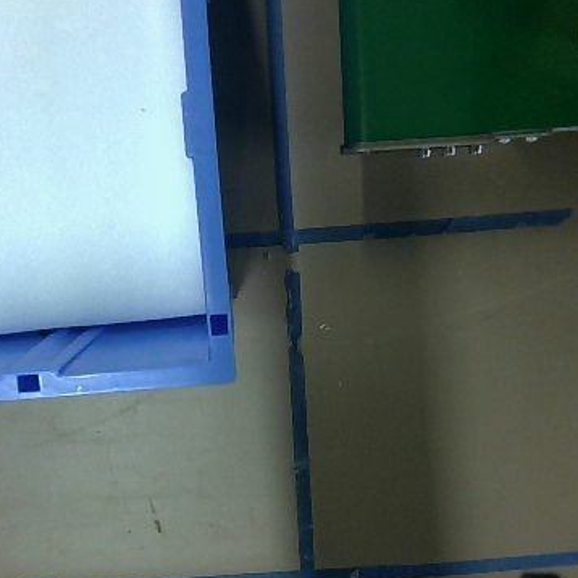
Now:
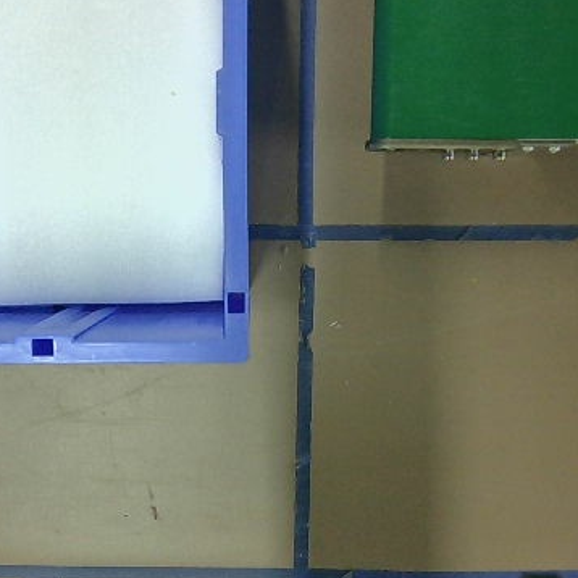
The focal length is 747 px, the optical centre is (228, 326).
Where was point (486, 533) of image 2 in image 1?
[489, 522]
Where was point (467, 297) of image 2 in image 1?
[454, 291]
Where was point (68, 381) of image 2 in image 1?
[61, 404]
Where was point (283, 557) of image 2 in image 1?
[289, 560]
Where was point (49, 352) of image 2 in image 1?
[35, 388]
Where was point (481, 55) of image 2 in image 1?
[451, 50]
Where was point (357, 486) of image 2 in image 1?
[358, 486]
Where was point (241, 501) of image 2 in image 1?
[243, 509]
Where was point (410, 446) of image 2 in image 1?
[408, 442]
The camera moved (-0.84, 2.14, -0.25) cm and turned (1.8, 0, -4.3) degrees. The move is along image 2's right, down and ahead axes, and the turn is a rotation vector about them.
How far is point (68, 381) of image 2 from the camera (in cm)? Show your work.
Same point in image 1: (61, 404)
Lens distortion: small
With the camera's turn undone = (61, 404) rotated by (-1.8, 0, 4.3) degrees = (54, 415)
Disparity in y = 415 − 381 = 34 px
Pixels from centre = 415 − 326 = 89 px
Depth = (focal length × move down − pixels from centre × move ahead) ÷ disparity = (747 × 2.14 − 89 × (-0.25)) ÷ 34 = (1598.58 − (-22.25)) ÷ 34 = 1620.83 ÷ 34 = 47.7 cm
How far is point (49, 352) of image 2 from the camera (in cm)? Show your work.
Same point in image 1: (35, 388)
Lens distortion: small
With the camera's turn undone = (35, 388) rotated by (-1.8, 0, 4.3) degrees = (29, 397)
Disparity in y = 397 − 352 = 45 px
Pixels from centre = 397 − 326 = 71 px
Depth = (focal length × move down − pixels from centre × move ahead) ÷ disparity = (747 × 2.14 − 71 × (-0.25)) ÷ 45 = (1598.58 − (-17.75)) ÷ 45 = 1616.33 ÷ 45 = 35.9 cm
